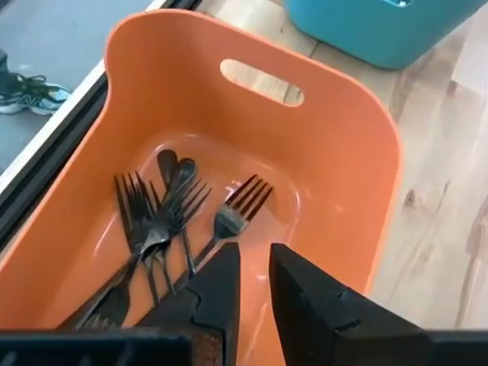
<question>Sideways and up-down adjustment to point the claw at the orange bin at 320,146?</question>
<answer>right 5.8 cm and up 0.4 cm</answer>
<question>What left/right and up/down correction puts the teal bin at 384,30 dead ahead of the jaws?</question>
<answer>right 13.3 cm and up 9.0 cm</answer>
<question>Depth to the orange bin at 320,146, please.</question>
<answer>25.0 cm</answer>
